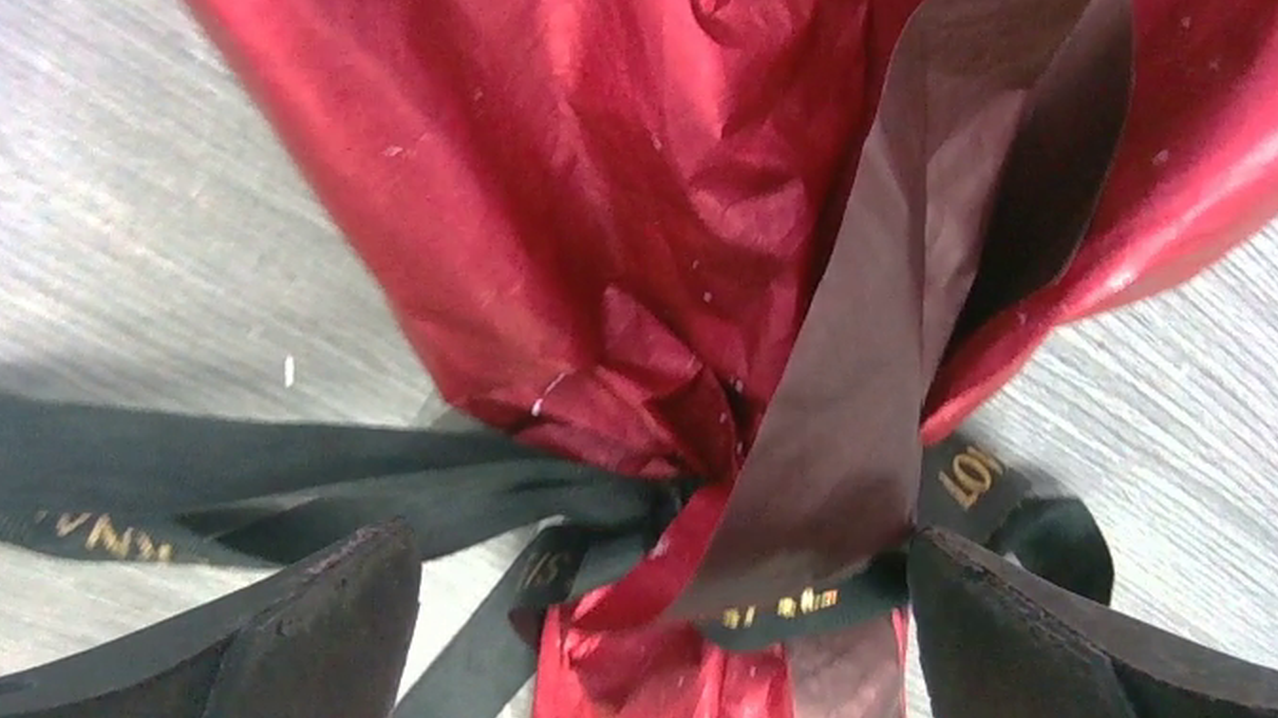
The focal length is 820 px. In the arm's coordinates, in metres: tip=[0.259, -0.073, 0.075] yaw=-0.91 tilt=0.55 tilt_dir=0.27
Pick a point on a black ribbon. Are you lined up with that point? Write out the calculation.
Black ribbon: at (84, 483)
Going straight down, the gripper lands at: (618, 449)
Offset right in the picture ≈ -0.117 m
Offset up in the picture ≈ -0.003 m
Picture right, in the arm's axes = (cos(yaw), sin(yaw)) = (cos(-0.91), sin(-0.91)) = (0.614, -0.790)
Picture up, in the arm's axes = (-sin(yaw), cos(yaw)) = (0.790, 0.614)
Move = offset right * picture right + offset up * picture up = -0.117 * (0.614, -0.790) + (-0.003) * (0.790, 0.614) = (-0.074, 0.091) m
Goal = tip + move = (0.259, -0.073) + (-0.074, 0.091) = (0.185, 0.018) m
Distance to move = sqrt((-0.074)^2 + 0.091^2) = 0.117 m
Lined up (within 0.02 m)? 0.117 >= 0.02, so no
